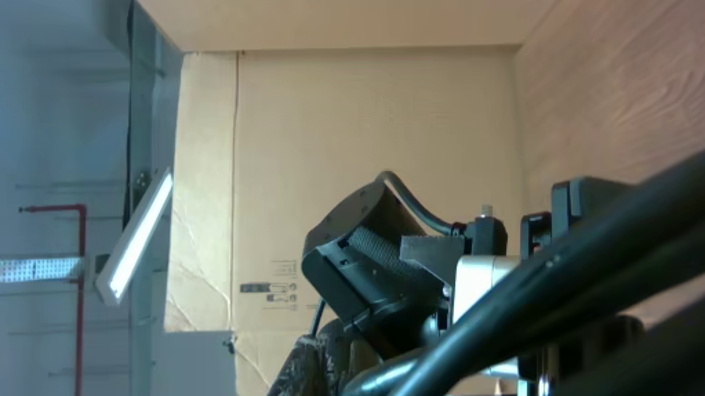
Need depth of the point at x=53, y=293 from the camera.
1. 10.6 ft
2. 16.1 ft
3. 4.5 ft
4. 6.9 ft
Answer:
1.
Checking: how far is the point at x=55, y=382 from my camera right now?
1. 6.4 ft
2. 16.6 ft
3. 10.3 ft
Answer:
3.
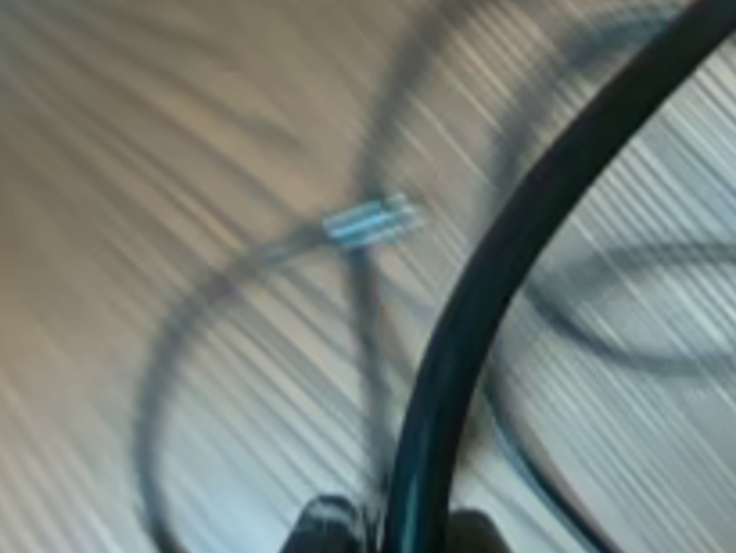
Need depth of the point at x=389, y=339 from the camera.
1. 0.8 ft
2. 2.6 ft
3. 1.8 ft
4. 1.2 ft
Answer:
4.
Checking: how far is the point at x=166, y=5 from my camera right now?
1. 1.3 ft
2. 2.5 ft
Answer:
1.
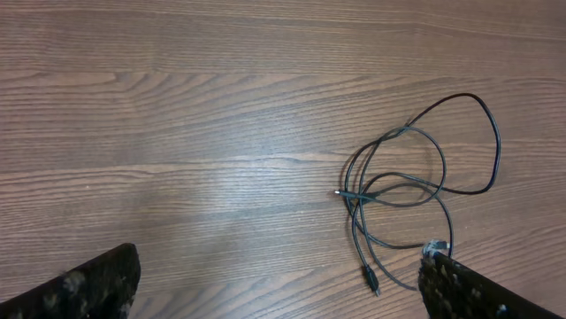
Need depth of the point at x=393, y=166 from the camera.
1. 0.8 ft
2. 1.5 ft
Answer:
2.
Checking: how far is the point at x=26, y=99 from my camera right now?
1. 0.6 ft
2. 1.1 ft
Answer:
2.
